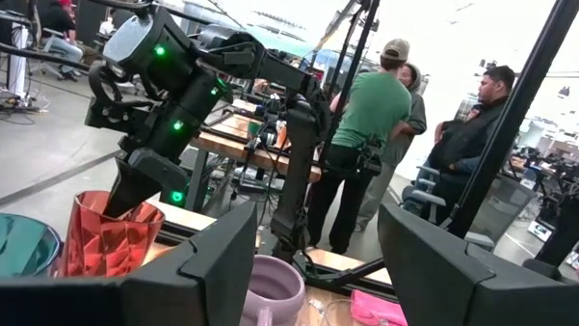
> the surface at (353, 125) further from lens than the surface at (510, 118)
yep
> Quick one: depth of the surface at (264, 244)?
roughly 804mm
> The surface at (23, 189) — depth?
roughly 2203mm
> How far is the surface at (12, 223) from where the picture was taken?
roughly 231mm
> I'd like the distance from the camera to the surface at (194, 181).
roughly 1867mm
